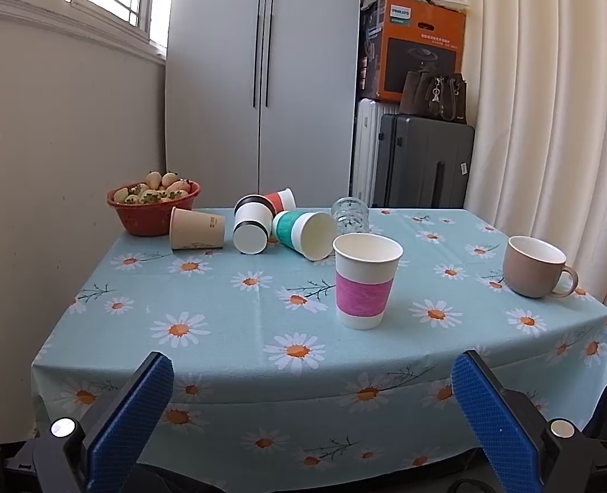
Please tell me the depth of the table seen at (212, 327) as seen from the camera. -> The z-distance from the camera to the table seen at (212, 327) is 372 millimeters.
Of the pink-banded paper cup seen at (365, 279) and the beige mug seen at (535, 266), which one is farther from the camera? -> Of the beige mug seen at (535, 266) and the pink-banded paper cup seen at (365, 279), the one sitting further away is the beige mug.
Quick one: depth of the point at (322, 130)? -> In camera coordinates, the point at (322, 130) has a depth of 1810 millimeters.
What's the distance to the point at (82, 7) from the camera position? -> Relative to the camera, the point at (82, 7) sits at a depth of 656 millimeters.
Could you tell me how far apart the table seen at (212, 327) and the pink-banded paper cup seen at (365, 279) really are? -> The Euclidean distance from the table seen at (212, 327) to the pink-banded paper cup seen at (365, 279) measures 176 millimeters.
